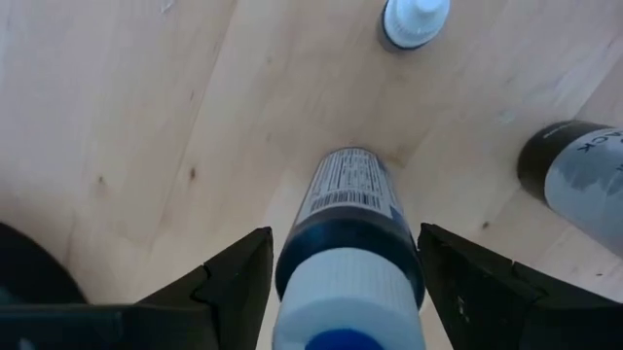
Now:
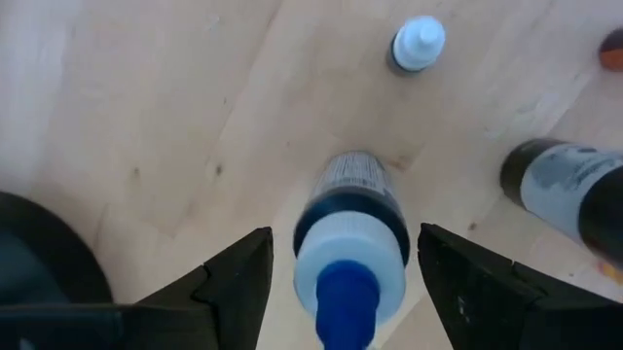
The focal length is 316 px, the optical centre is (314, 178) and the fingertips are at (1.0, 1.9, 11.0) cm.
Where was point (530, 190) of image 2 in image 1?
[557, 188]
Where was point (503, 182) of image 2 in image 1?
[522, 173]
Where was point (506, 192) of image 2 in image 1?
[525, 185]
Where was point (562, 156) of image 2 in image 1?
[600, 147]
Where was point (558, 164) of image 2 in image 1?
[595, 158]
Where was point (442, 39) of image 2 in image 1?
[445, 7]
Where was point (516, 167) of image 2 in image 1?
[538, 160]
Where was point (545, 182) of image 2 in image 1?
[579, 180]
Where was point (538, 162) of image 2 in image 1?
[568, 154]
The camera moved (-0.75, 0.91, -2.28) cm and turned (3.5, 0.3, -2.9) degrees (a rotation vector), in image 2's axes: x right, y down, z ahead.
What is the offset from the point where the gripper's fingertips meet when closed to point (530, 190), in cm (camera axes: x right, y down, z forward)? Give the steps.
In image 1: (557, 188)
Lens distortion: small
Without the rotation = (557, 188) rotated by (-3.5, -0.3, 2.9) degrees = (554, 220)
Parallax in y = 220 - 190 = 30 px
Pixels from centre = 220 - 178 = 42 px
Depth = (focal length × move down - pixels from centre × move ahead) / parallax = (316 × 0.91 - 42 × (-2.28)) / 30 = (287.56 - (-95.76)) / 30 = 383.32 / 30 = 12.8 cm
Right of the camera ≈ 8.9 cm
Down from the camera ≈ 0.5 cm
Offset = (right, down, depth) - fingertips = (8.9, 0.5, 12.8) - (1.0, 1.9, 11.0) = (7.9, -1.4, 1.8) cm
Between the fingers? no
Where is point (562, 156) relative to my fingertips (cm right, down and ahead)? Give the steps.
In image 1: (600, 147)
Lens distortion: small
Without the rotation = (600, 147) rotated by (-3.5, -0.3, 2.9) degrees = (597, 181)
Parallax in x = 597 - 562 = 35 px
Pixels from centre = 597 - 314 = 283 px
Depth = (focal length × move right - pixels from centre × move ahead) / parallax = (316 × (-0.75) - 283 × (-2.28)) / 35 = (-237 - (-645.24)) / 35 = 408.24 / 35 = 11.7 cm
Right of the camera = (x - centre x) × depth / focal length = (562 - 314) × 11.7 / 316 = 9.2 cm
Down from the camera = (y - centre y) × depth / focal length = (156 - 178) × 11.7 / 316 = -0.8 cm
Offset = (right, down, depth) - fingertips = (9.2, -0.8, 11.7) - (1.0, 1.9, 11.0) = (8.2, -2.7, 0.7) cm
Between the fingers? no
